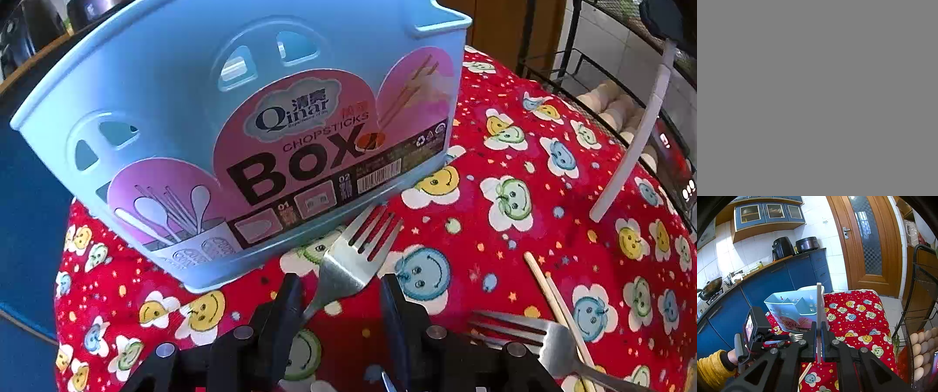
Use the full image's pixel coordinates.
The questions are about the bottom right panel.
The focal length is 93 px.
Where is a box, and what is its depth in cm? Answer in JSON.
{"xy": [793, 307], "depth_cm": 22.3}
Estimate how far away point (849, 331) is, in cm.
25.9
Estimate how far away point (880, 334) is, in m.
0.203
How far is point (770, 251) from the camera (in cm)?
107.1
